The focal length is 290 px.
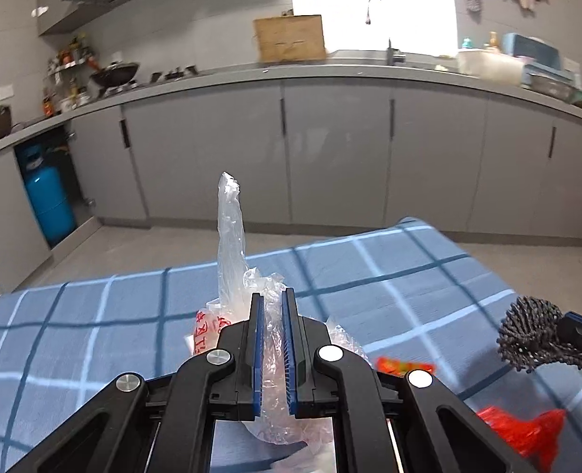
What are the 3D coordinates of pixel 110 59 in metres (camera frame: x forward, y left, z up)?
(1.531, 1.284, 1.279)

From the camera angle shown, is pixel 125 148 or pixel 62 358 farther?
pixel 125 148

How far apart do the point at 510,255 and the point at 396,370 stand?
4.346ft

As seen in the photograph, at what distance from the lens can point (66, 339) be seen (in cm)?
30.8

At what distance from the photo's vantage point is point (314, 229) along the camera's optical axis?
4.514 feet

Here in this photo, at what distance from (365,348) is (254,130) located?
1043 millimetres

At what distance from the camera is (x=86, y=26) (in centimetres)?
136.9

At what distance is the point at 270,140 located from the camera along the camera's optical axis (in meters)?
1.167

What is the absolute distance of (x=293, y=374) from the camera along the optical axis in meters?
0.075

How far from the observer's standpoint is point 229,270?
0.142 m

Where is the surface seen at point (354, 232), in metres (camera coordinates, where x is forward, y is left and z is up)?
(1.347, -0.295, 0.019)

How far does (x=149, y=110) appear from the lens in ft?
3.821

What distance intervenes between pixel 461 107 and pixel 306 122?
644 millimetres

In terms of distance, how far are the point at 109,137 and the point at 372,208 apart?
1.374 meters

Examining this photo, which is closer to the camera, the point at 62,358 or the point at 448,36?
the point at 62,358

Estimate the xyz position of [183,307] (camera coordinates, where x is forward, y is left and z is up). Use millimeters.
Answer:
(376, 147, -99)

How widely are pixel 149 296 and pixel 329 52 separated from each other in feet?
5.121

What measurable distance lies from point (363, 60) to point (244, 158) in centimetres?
88.0

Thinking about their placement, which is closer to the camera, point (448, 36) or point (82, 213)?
point (448, 36)

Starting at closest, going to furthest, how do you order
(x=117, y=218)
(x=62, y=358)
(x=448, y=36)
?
(x=62, y=358) → (x=448, y=36) → (x=117, y=218)

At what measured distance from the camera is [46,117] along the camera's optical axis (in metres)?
1.419

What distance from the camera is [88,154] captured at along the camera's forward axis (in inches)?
52.68

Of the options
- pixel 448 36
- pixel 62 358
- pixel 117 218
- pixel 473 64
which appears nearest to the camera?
pixel 62 358
